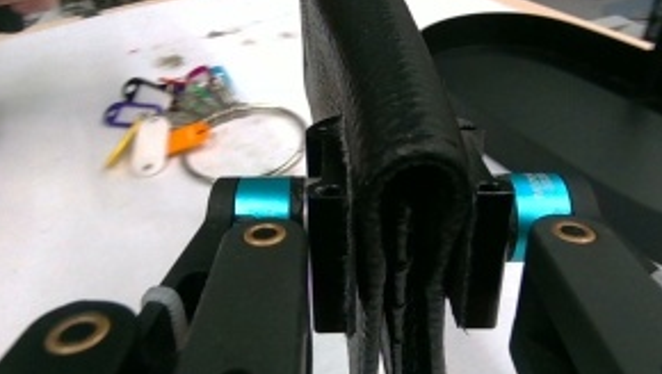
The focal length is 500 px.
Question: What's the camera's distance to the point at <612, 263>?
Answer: 66 mm

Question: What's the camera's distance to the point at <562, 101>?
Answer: 359 mm

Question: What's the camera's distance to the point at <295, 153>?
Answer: 329 mm

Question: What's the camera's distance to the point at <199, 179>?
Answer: 313 mm

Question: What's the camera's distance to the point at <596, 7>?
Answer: 2143 mm

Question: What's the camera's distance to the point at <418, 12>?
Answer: 517 mm

